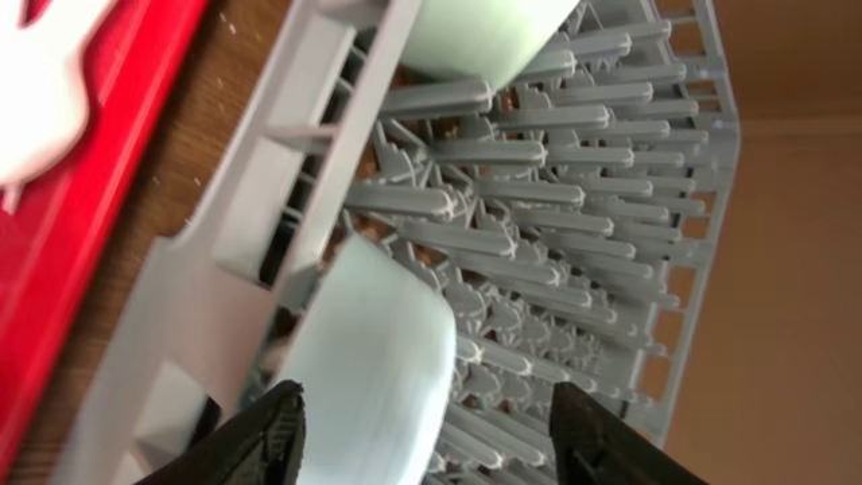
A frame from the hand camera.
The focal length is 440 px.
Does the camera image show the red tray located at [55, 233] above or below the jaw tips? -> In the camera image, the red tray located at [55, 233] is above the jaw tips.
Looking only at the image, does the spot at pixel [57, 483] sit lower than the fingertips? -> Yes.
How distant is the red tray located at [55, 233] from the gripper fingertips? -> 155 millimeters in a straight line.
